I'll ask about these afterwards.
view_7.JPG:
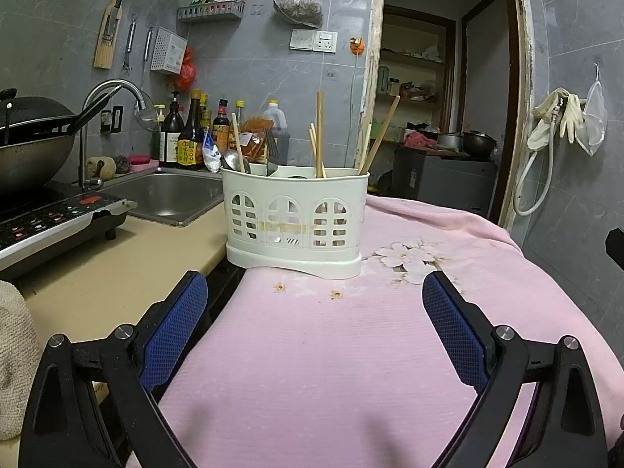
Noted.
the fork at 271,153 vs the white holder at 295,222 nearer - The white holder
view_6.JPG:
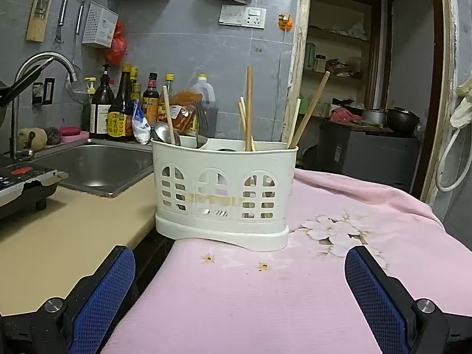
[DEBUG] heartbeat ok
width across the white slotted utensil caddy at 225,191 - 17.2cm
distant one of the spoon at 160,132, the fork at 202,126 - The fork
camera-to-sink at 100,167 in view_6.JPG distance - 78.9cm
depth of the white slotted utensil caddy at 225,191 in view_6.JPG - 31.0cm
